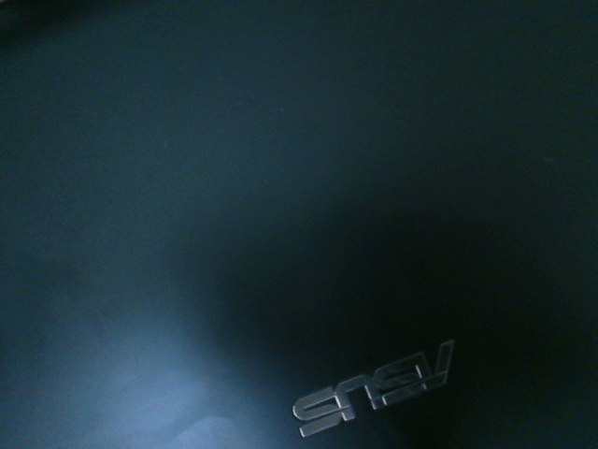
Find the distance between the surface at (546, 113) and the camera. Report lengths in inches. 8.1 in.
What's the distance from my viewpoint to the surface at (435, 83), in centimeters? 20.3 cm.
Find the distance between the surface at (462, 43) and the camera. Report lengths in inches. 7.9 in.
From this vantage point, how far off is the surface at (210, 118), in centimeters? 20.3 cm.
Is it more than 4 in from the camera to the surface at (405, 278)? Yes.
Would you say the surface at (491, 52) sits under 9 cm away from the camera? No.
